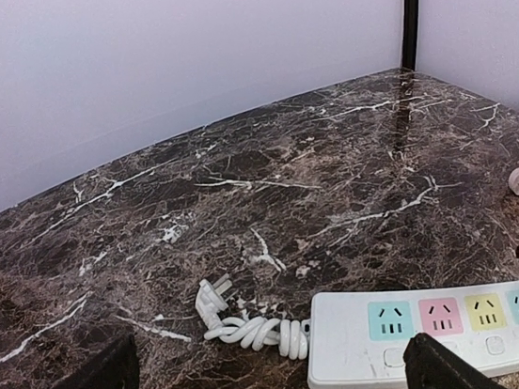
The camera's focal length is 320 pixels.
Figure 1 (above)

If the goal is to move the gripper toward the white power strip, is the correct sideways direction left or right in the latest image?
right
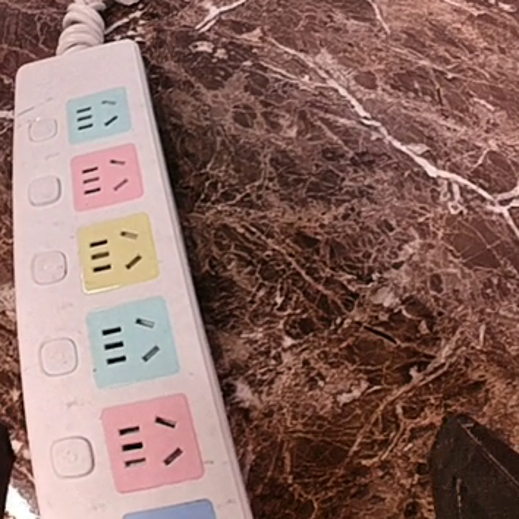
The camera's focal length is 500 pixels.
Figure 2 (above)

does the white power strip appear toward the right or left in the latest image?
left
